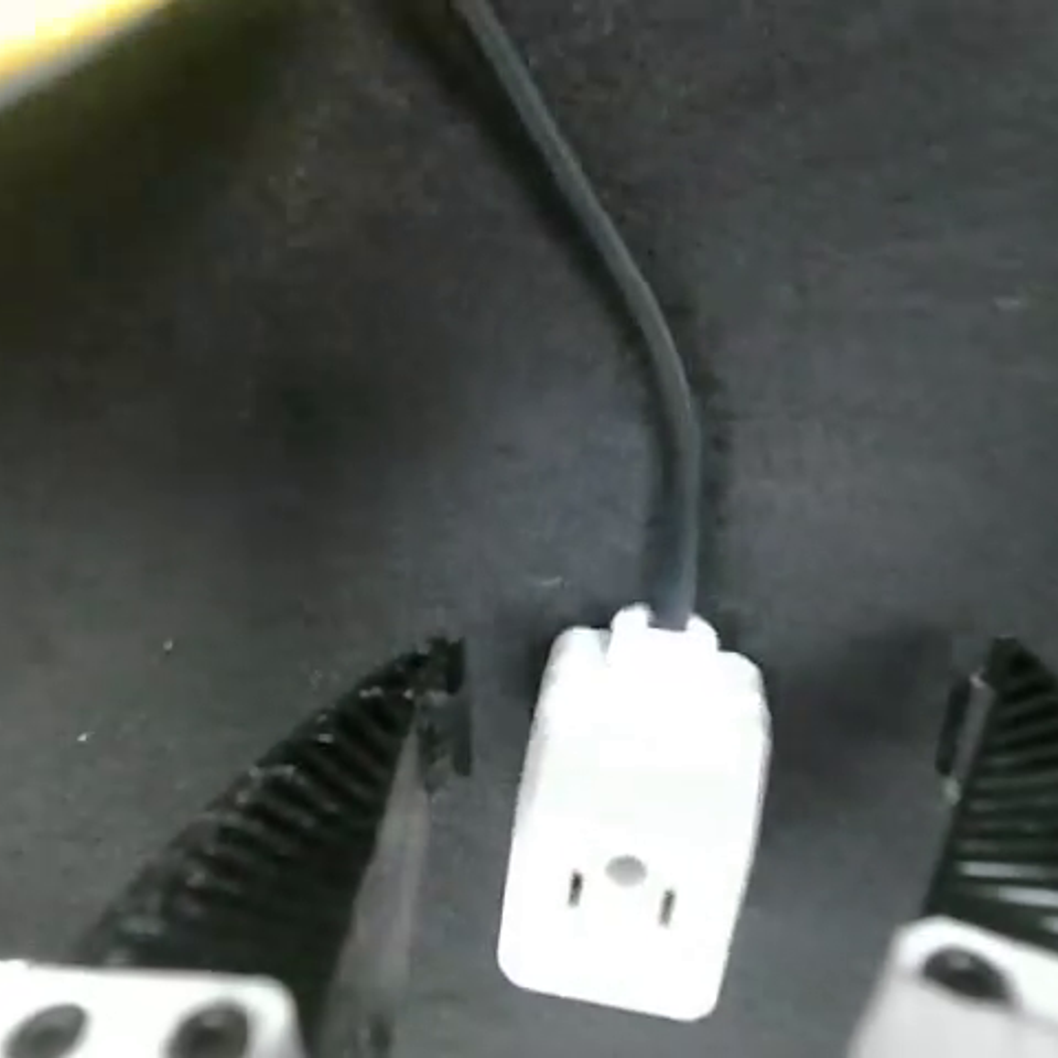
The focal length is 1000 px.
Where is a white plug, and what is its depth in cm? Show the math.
Position in the image: (649, 739)
Edges: (600, 1004), (674, 632)
Apparent span = sqrt((674 - 600)^2 + (1004 - 632)^2) = 379 px
Actual span ≈ 4.9 cm
Depth = focal length * actual span / apparent span = 1000 * 4.9 / 379 = 12.9 cm
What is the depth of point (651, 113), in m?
0.095
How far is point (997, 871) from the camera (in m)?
0.087
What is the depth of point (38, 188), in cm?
10.7
